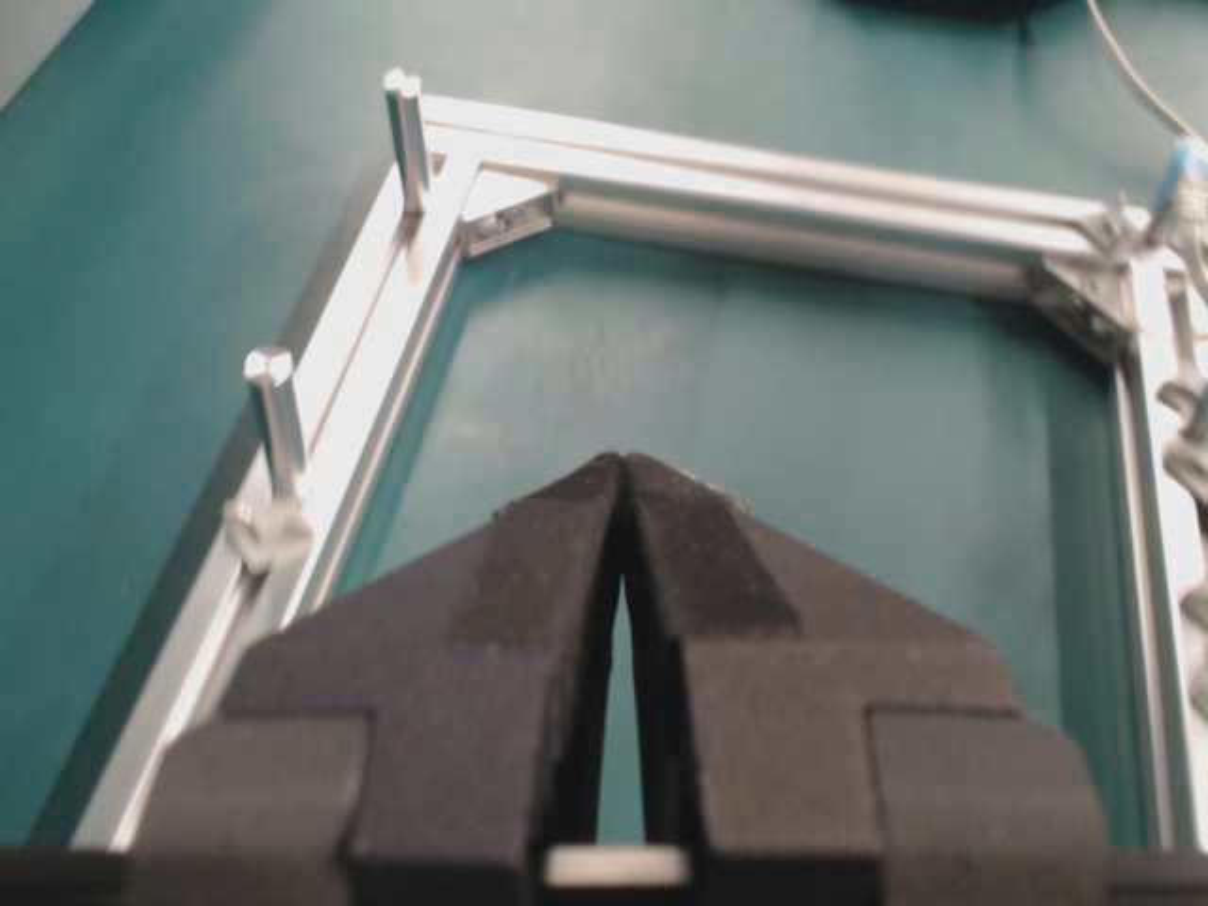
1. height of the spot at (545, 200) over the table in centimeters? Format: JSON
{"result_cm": 1.5}
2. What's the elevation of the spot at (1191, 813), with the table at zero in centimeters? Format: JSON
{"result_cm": 2.0}
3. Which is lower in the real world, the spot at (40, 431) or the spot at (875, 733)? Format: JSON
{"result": "spot at (40, 431)"}
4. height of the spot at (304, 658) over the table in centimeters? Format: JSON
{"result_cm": 25.2}
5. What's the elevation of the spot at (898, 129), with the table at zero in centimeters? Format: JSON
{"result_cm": 0.0}
